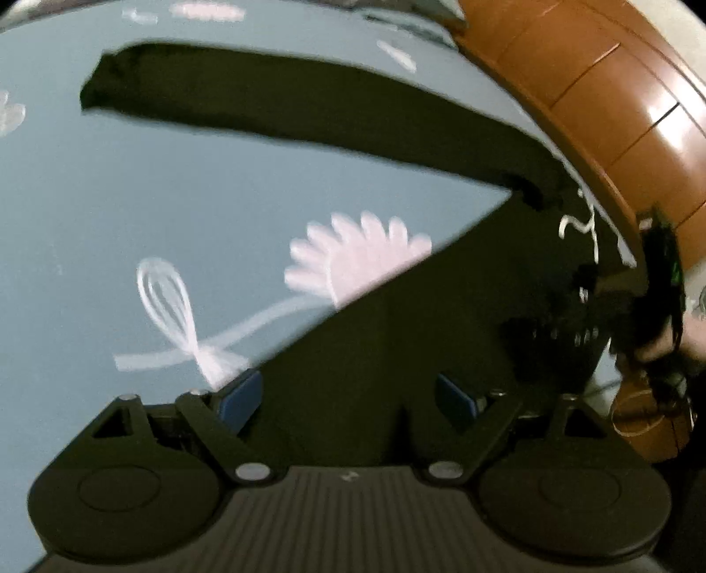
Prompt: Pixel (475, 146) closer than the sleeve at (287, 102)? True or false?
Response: false

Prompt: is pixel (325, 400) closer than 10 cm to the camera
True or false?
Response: false

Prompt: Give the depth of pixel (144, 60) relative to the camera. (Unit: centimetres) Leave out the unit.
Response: 24.6

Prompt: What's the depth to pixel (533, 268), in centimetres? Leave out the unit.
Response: 34.2

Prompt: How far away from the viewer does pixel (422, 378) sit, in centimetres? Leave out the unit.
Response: 21.1

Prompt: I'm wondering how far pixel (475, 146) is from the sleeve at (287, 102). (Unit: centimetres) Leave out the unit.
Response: 29.1

